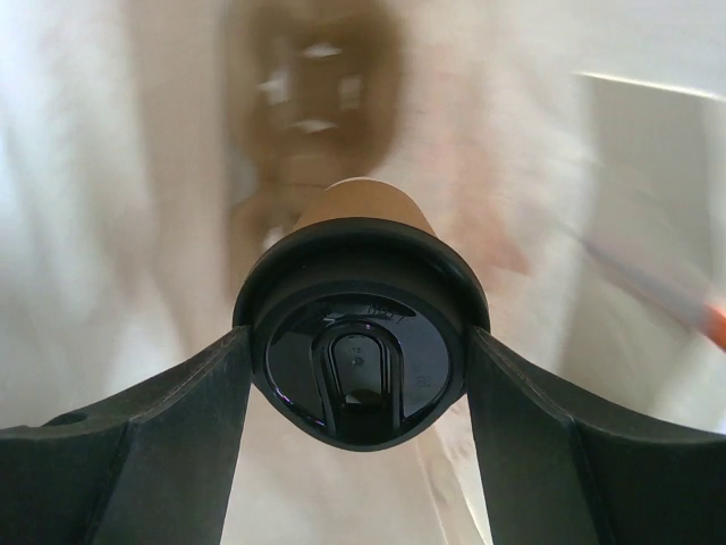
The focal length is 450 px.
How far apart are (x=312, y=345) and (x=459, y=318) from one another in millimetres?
46

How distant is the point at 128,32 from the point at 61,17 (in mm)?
31

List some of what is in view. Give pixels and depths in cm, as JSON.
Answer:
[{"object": "takeout coffee", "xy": [361, 342], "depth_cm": 13.9}]

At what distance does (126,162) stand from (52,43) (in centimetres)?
6.7

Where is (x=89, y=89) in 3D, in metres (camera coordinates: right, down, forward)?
(-0.153, -0.105, 0.246)

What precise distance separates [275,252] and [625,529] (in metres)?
0.109

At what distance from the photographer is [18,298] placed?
0.257 metres

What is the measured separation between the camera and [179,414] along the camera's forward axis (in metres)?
0.088

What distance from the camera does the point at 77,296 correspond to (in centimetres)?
27.7

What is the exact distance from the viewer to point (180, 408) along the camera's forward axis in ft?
0.290

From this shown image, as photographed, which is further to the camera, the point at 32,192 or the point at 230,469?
the point at 32,192

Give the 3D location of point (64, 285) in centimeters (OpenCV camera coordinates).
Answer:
(-18.3, 0.5, 27.0)

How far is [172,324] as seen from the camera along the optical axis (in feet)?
1.050

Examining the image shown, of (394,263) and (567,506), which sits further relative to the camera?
(394,263)

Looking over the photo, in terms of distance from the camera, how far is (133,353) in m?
0.311

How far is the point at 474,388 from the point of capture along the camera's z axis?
0.131 m

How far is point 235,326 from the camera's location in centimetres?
15.0
